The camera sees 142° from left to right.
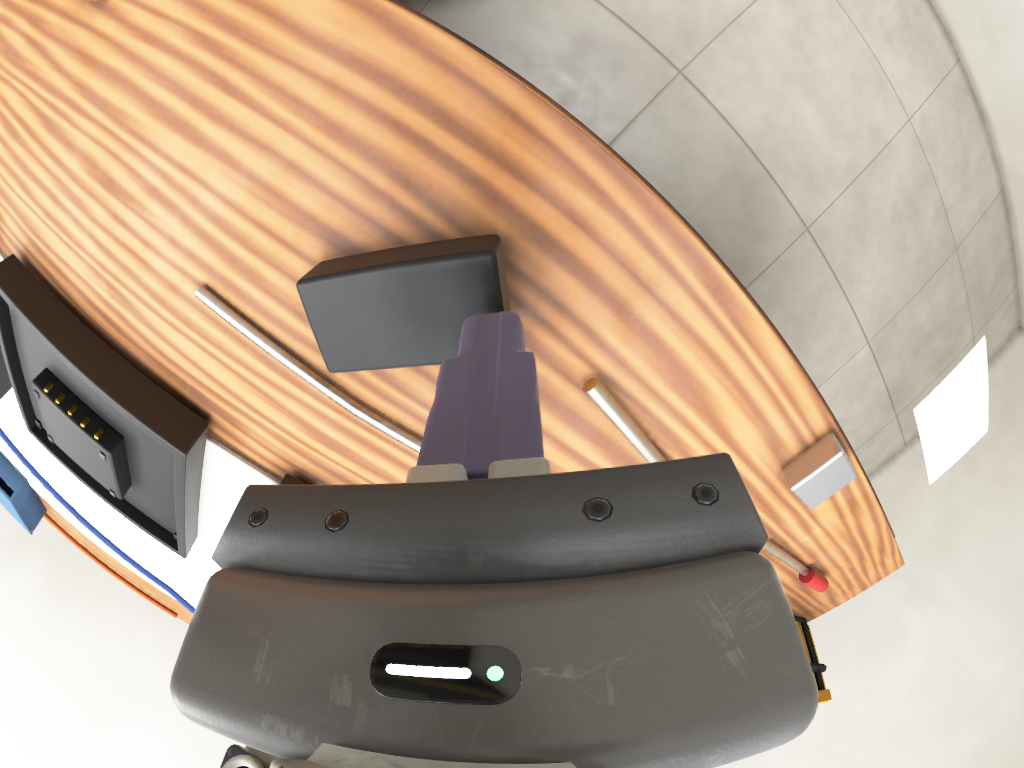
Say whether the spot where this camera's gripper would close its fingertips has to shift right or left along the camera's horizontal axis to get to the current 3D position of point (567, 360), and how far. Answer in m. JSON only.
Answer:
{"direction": "right", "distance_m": 0.034}

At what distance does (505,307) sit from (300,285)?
90mm

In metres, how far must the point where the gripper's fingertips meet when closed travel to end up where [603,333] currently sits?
0.069

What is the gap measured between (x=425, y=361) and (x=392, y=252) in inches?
1.98

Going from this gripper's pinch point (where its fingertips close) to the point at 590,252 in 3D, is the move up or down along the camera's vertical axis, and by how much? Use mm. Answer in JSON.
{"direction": "up", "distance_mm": 44}

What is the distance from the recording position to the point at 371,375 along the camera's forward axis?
22.1 cm

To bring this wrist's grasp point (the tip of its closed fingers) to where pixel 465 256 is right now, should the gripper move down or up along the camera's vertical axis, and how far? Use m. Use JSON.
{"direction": "up", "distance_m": 0.034}

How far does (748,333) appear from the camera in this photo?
192 millimetres

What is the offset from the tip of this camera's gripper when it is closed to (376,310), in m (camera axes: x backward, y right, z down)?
(-0.013, -0.051, -0.017)

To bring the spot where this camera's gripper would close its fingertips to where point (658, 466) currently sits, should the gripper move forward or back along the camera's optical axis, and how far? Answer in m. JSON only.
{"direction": "back", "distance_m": 0.087}

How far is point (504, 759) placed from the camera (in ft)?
0.105

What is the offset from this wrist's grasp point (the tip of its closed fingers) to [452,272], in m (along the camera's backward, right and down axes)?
(-0.002, -0.017, -0.029)

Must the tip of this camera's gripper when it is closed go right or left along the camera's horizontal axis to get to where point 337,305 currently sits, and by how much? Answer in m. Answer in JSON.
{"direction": "left", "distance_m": 0.069}

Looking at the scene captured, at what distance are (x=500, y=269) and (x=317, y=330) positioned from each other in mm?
87

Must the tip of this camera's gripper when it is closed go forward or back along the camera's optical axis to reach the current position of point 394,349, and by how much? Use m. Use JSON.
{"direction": "forward", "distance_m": 0.024}

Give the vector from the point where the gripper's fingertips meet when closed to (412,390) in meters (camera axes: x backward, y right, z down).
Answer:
(-0.073, -0.050, 0.018)

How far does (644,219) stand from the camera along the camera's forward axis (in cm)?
16.3

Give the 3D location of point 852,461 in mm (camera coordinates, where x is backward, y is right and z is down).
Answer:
(-248, 272, 62)

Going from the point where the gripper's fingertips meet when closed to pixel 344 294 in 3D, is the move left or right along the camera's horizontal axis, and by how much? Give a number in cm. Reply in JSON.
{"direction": "left", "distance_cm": 6.5}

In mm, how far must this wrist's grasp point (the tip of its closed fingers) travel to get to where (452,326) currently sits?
27
